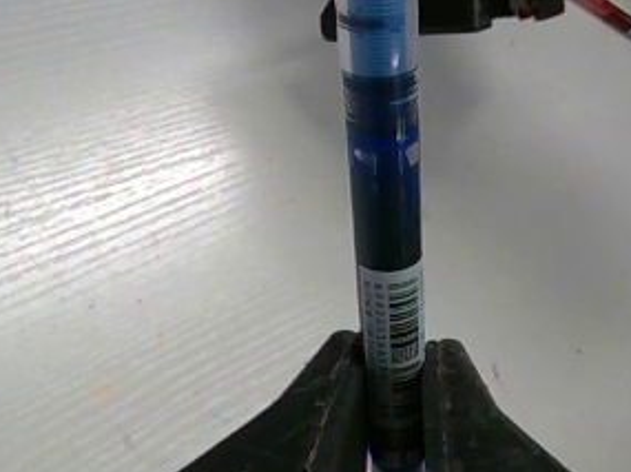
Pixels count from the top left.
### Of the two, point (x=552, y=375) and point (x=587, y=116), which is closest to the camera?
point (x=552, y=375)

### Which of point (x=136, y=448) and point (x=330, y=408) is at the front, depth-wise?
point (x=330, y=408)

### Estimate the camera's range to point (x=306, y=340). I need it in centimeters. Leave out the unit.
36.9

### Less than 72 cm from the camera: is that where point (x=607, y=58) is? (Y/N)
Y

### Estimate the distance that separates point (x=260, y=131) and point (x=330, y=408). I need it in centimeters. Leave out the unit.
29.7

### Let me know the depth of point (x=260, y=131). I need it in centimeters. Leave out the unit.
39.5

